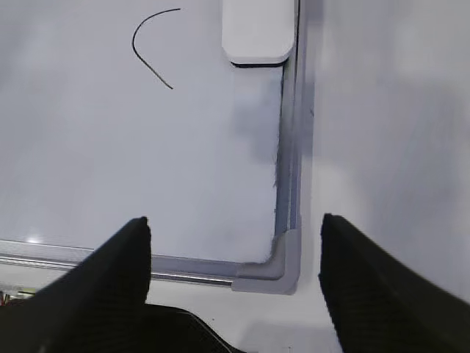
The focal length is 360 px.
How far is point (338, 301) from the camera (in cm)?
10.4
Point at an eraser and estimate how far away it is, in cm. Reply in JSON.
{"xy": [258, 30], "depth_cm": 30.1}
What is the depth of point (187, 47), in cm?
33.5
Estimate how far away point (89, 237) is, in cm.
28.9
